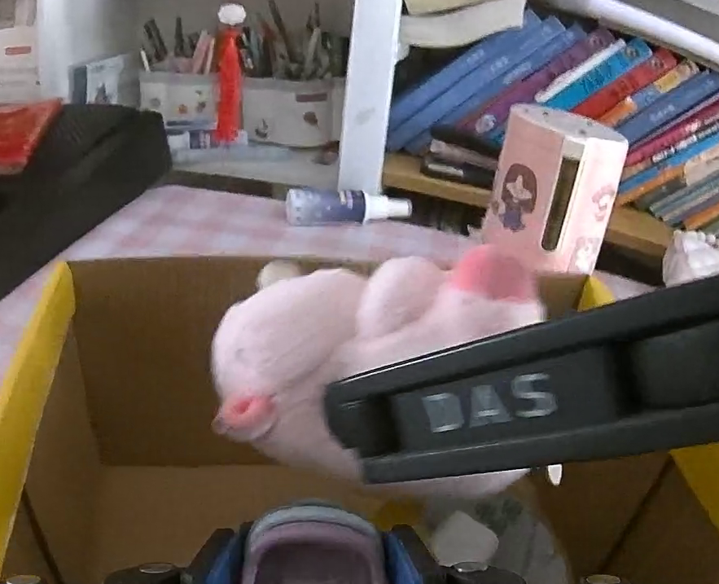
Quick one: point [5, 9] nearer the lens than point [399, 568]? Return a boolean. false
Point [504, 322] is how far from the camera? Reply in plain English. The scene depth at point [504, 322] is 5.9 in.
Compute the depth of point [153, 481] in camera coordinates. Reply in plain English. The scene depth at point [153, 481] is 10.9 in.
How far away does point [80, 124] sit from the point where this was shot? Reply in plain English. The camera sees point [80, 124] at a depth of 23.6 in.
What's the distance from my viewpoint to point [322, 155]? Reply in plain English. The picture puts point [322, 155] at a depth of 29.2 in.
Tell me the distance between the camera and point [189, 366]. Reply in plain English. The picture puts point [189, 366] at a depth of 10.2 in.
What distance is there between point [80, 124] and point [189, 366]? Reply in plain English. From point [80, 124] to point [189, 366] it is 18.3 in.
